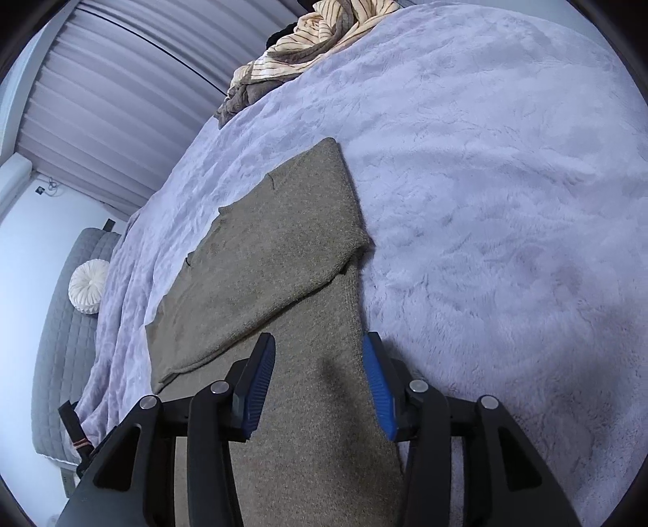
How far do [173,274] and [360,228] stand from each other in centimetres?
43.4

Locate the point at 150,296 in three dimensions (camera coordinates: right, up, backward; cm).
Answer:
(-48.8, -5.8, -60.2)

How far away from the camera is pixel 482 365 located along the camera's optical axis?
9.1cm

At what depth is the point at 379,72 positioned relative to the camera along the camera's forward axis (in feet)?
0.735

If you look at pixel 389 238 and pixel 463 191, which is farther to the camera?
pixel 389 238

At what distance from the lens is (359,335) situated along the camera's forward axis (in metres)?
0.139

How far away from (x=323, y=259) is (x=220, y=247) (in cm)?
20.7

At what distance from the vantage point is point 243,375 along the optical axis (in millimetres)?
84

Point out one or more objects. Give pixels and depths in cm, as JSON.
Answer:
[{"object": "sweater", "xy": [283, 264], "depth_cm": 20.9}]

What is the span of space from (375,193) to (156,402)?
0.188m

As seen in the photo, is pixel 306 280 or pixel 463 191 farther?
pixel 306 280

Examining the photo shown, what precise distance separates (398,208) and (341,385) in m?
0.119

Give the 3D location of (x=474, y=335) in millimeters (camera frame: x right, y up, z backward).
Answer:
(74, -28, -99)

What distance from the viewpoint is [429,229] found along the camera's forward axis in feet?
0.455

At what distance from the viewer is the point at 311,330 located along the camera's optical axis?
0.527 feet

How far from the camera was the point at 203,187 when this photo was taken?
1.590ft

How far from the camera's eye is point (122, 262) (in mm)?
1049

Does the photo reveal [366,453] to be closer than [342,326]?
Yes
